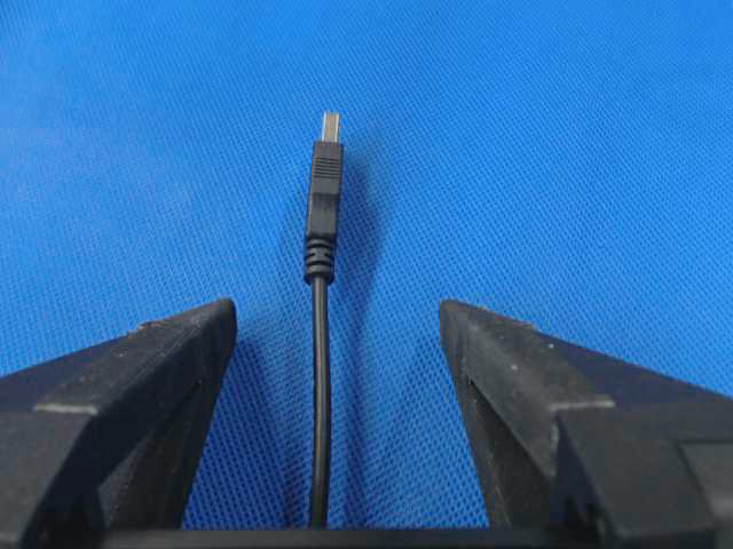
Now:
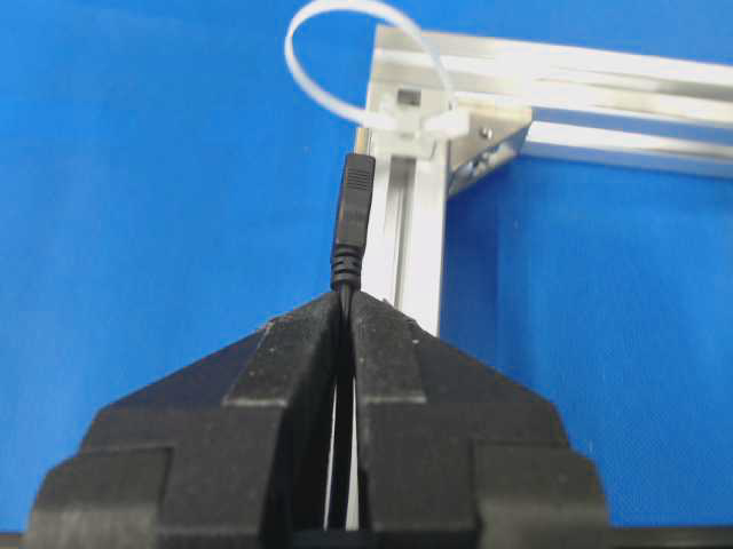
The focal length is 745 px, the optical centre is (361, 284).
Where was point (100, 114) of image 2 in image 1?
out of view
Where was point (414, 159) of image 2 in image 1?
out of view
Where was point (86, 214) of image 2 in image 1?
[475, 35]
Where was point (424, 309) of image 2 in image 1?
out of view
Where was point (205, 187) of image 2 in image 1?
[611, 22]
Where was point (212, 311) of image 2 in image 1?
[635, 150]
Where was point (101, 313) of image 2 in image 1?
[501, 137]
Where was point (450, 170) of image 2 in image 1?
out of view
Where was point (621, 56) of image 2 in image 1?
out of view
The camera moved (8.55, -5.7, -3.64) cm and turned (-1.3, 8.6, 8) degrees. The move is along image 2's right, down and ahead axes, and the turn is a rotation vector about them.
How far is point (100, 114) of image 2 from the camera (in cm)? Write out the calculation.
Match in image 1: out of view, so can't triangulate
Estimated depth ≈ 28.2 cm
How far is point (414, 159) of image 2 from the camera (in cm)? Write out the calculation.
Match in image 1: out of view, so can't triangulate
Estimated depth ≈ 24.4 cm
